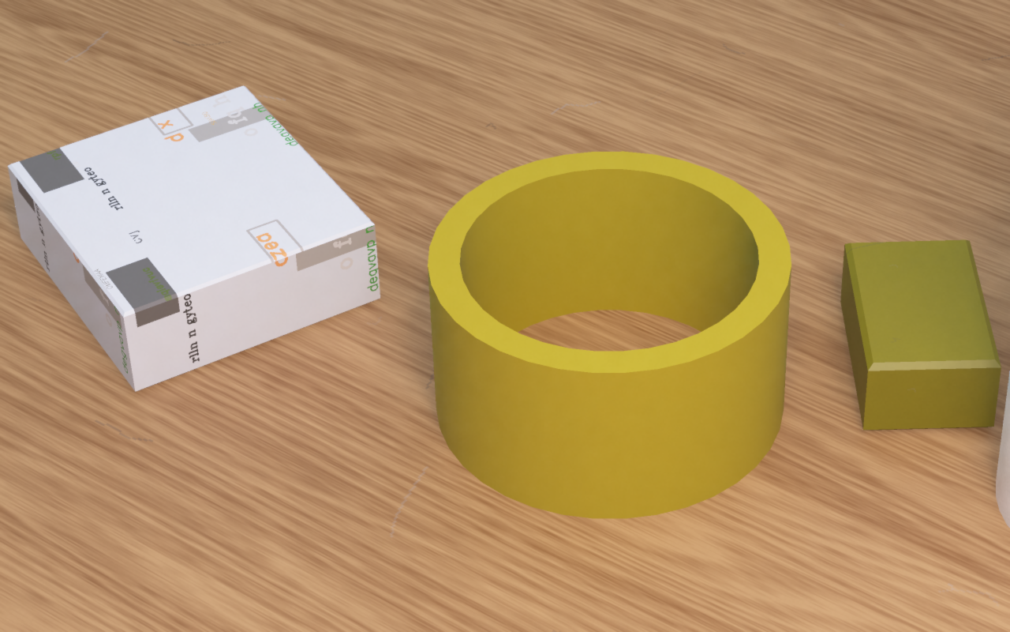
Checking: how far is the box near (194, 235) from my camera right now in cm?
68.7 centimeters
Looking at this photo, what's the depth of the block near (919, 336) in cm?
65.2 centimeters
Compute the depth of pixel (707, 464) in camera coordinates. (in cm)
63.2 centimeters
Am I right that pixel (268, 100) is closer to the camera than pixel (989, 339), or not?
no
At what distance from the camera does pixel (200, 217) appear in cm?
69.4 centimeters
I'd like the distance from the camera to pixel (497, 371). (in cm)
61.8 centimeters
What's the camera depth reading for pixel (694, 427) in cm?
62.2 centimeters
